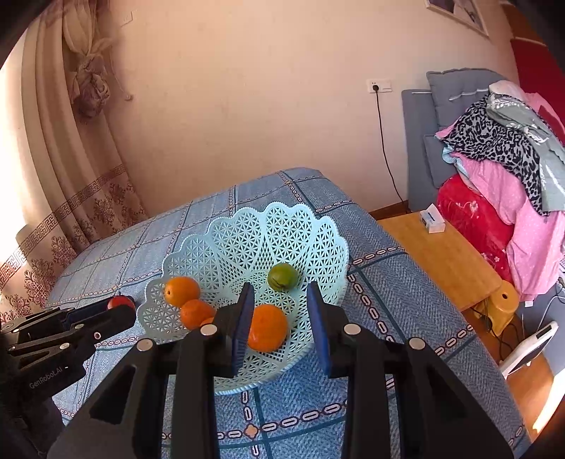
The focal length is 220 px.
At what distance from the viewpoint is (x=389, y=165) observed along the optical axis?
1.264 m

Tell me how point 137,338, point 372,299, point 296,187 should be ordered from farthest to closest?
point 296,187 > point 137,338 > point 372,299

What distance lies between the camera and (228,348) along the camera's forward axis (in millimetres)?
72

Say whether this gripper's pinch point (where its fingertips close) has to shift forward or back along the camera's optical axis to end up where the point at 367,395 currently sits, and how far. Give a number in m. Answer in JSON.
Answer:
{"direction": "back", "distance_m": 0.084}

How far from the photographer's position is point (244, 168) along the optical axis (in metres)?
1.148

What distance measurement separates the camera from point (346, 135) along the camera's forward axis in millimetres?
1133

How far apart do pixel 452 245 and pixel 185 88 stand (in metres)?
1.474

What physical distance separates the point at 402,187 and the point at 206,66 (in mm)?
1463

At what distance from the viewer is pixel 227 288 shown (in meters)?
0.251

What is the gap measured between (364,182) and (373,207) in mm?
212

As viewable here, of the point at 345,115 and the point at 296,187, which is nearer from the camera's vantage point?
the point at 296,187

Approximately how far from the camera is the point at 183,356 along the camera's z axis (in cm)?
6.0

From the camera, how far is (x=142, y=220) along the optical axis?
1115mm

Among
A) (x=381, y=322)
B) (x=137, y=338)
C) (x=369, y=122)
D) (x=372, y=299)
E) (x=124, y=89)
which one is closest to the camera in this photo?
(x=381, y=322)

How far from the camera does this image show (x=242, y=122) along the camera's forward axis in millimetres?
1019

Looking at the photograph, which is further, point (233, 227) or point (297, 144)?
point (297, 144)

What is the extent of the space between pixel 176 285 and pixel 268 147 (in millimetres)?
1043

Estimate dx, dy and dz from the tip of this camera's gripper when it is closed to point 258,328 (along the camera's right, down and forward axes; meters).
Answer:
(-0.018, 0.039, 0.030)

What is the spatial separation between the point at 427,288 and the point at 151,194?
52.66 inches

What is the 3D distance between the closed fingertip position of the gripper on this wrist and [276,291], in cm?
9.6

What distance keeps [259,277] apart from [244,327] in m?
0.159

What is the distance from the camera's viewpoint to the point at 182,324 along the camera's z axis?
8.06 inches

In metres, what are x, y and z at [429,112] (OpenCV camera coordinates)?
(0.941, -0.760, 0.968)

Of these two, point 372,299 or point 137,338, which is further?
point 137,338

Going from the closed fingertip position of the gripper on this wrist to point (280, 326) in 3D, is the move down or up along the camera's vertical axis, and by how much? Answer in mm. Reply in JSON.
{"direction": "down", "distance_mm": 37}

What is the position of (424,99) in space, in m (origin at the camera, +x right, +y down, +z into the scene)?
(0.905, -0.834, 0.939)

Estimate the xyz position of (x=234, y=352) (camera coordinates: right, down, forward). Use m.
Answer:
(-0.017, 0.045, 0.072)
